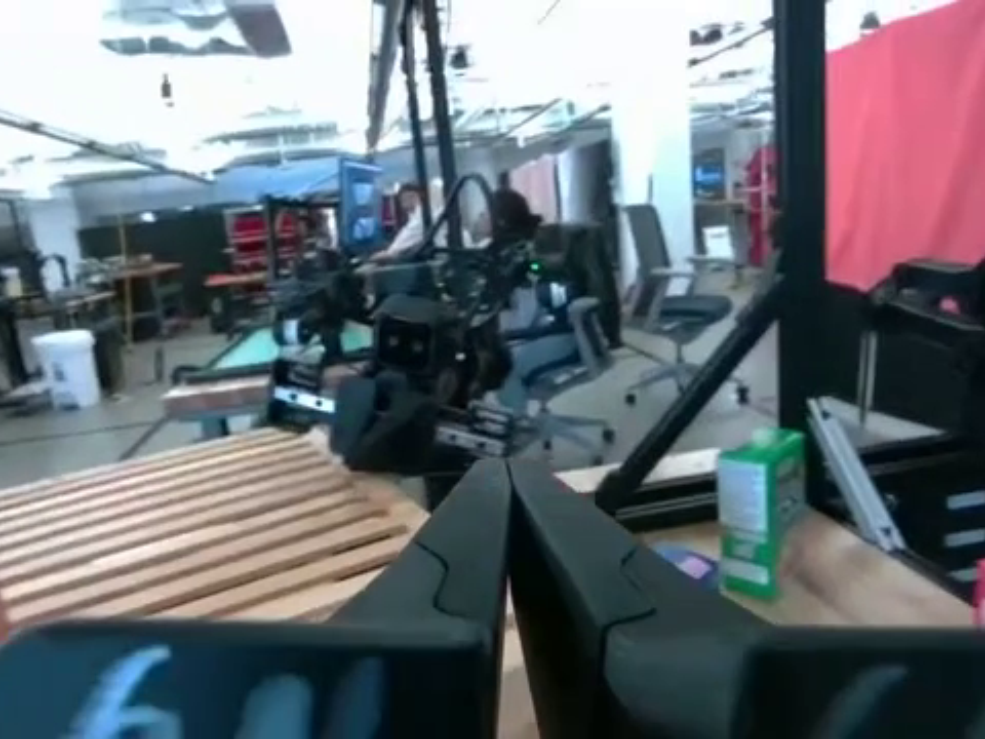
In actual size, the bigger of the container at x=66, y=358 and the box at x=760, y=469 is the container.
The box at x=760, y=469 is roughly 0.06 m across.
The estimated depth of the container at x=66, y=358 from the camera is 4.52 m.
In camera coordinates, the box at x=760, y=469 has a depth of 0.50 m.
